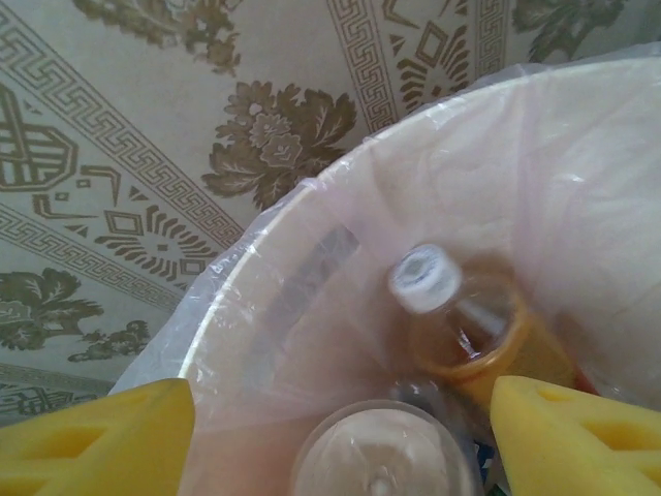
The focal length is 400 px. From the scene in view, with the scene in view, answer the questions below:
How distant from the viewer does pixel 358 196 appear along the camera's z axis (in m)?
0.151

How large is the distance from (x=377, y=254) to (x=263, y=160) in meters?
0.064

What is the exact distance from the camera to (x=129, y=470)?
0.221ft

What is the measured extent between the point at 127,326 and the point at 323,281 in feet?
0.409

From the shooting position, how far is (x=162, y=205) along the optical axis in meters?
0.163

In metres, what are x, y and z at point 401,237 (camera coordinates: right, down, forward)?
(0.030, -0.005, 0.183)

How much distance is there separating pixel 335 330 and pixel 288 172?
7.5 centimetres

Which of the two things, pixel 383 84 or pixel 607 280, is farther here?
pixel 607 280

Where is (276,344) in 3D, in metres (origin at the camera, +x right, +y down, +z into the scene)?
(-0.023, 0.038, 0.161)

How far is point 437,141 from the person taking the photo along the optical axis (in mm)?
149

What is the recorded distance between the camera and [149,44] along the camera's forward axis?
0.115 m

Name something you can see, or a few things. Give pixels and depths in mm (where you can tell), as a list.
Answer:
- liner (238,310): 136 mm
- orange-label bottle (475,331)
- orange-labelled bottle (454,320)

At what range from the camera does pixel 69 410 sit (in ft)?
0.248

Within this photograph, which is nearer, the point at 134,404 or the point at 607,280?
the point at 134,404

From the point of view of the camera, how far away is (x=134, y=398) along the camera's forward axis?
0.264ft

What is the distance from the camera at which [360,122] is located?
0.171m

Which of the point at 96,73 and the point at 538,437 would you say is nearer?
the point at 538,437

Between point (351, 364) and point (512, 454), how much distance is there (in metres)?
0.123
